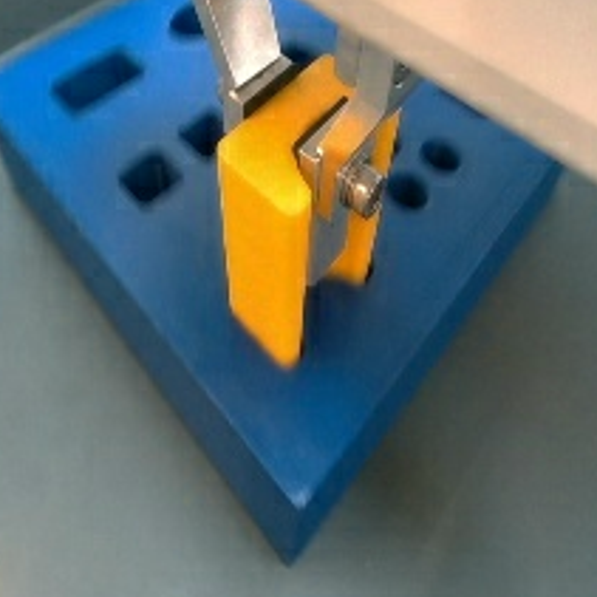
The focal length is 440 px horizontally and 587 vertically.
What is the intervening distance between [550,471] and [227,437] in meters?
0.14

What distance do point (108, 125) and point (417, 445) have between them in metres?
0.18

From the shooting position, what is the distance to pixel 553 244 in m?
0.25

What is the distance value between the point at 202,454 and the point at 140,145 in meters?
0.11

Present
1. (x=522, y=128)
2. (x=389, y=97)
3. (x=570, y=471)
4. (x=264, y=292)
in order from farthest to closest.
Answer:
(x=570, y=471), (x=264, y=292), (x=389, y=97), (x=522, y=128)

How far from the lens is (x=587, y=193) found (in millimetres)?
276

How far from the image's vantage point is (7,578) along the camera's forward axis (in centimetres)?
15.3

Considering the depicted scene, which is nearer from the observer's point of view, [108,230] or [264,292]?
[264,292]

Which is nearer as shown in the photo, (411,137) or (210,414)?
(210,414)

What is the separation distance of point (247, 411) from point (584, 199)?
240 millimetres

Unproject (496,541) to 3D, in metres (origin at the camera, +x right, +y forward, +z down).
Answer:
(0.077, 0.174, 0.071)

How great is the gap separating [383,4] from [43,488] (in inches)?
7.02

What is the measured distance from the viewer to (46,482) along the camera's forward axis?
0.17 m

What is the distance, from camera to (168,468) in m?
0.18

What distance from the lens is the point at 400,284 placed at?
16.8cm

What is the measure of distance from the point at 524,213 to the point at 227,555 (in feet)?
0.57

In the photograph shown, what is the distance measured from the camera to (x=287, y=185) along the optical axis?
113mm

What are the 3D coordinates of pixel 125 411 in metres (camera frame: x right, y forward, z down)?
(-0.076, 0.189, 0.038)

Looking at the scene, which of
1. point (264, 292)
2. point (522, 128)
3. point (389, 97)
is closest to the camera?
point (522, 128)

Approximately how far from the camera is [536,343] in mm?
221

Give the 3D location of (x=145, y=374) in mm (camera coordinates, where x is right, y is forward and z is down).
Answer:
(-71, 199, 27)

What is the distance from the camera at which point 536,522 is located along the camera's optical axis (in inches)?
7.06

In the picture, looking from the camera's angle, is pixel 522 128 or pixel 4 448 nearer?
pixel 522 128
